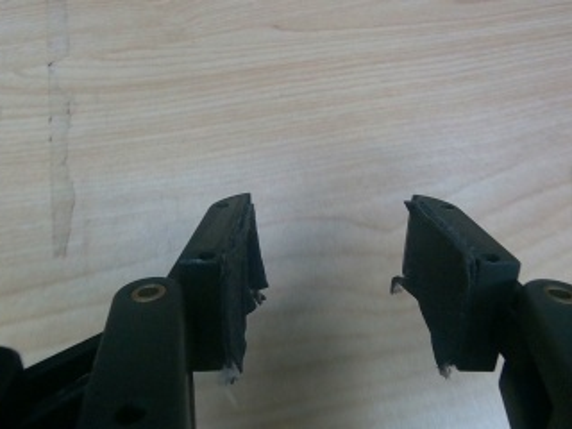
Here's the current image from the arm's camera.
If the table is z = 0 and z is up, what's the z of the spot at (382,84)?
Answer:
Its height is 0 cm.
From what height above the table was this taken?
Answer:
The camera is at 13 cm.
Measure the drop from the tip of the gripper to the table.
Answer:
The drop is 3 cm.
